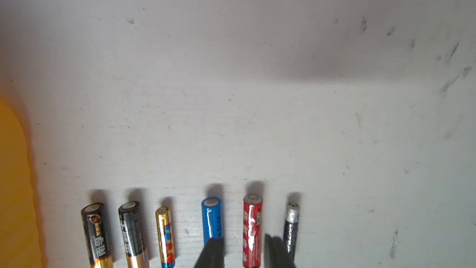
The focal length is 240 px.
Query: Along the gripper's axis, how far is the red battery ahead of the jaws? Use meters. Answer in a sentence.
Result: Along the tool axis, the red battery sits beyond the tool tip by 0.052 m.
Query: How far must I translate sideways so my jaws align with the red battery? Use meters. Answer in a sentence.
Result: Measured sideways from the fingers, the position of the red battery is 0.007 m right.
